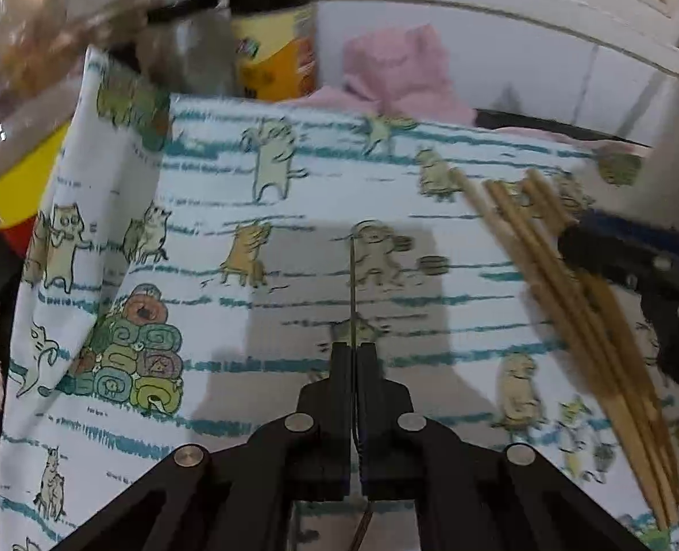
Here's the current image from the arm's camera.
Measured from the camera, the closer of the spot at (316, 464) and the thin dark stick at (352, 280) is the spot at (316, 464).
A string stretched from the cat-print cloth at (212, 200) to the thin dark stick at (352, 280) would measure 97 millimetres.
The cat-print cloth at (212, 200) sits 196 millimetres from the camera.
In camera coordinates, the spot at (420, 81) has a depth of 219 millimetres.
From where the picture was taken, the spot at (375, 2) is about 209 millimetres away.
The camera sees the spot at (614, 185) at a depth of 212 millimetres.
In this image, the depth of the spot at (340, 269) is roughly 178 millimetres.
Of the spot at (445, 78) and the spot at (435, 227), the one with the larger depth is the spot at (445, 78).
